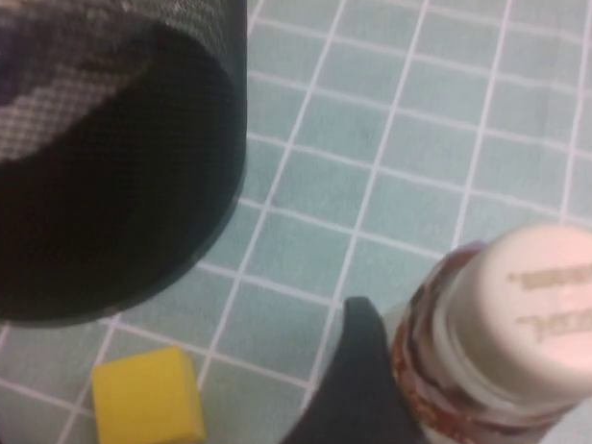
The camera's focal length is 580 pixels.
small brownish bottle (x, y)	(498, 348)
the surface at (371, 360)–the surface at (505, 259) distance (cm)	3.2
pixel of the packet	Not in this picture
